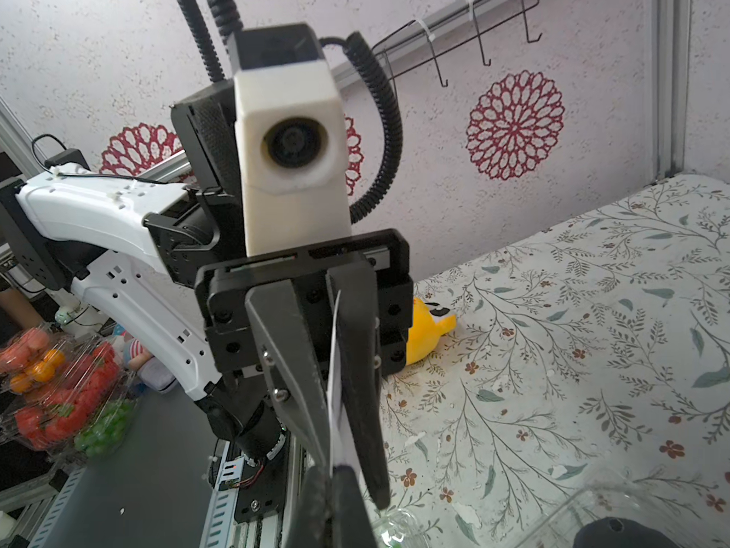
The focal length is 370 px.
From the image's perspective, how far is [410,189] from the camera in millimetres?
717

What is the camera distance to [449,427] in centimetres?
46.3

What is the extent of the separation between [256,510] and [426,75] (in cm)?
65.9

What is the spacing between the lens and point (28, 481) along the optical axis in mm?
656

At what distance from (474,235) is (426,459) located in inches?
18.21

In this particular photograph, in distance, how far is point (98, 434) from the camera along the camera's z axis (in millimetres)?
643

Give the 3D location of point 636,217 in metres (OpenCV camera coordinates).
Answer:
(0.432, -0.084, 0.639)

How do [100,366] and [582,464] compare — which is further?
[100,366]

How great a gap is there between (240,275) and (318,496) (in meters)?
0.098

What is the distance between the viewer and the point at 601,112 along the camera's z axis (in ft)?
2.281

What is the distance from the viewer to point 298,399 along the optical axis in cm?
11.9

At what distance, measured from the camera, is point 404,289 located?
0.161 metres

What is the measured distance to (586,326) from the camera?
1.664 ft

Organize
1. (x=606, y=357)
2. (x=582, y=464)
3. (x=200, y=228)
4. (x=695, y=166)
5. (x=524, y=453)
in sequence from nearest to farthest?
(x=200, y=228) → (x=582, y=464) → (x=524, y=453) → (x=606, y=357) → (x=695, y=166)

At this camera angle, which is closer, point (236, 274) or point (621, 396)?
point (236, 274)

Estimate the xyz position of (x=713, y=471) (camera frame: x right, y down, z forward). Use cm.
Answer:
(29.7, 15.9, 34.4)

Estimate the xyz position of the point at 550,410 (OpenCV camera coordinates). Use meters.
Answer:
(0.207, 0.145, 0.436)

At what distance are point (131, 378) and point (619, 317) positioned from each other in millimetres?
895

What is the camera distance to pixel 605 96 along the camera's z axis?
0.684 metres

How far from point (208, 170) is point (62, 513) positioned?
2.372 feet

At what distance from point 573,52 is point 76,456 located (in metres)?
1.118

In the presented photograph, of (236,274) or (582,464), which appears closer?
(236,274)

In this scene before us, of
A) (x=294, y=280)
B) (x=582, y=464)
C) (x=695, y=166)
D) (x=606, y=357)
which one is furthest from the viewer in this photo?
(x=695, y=166)
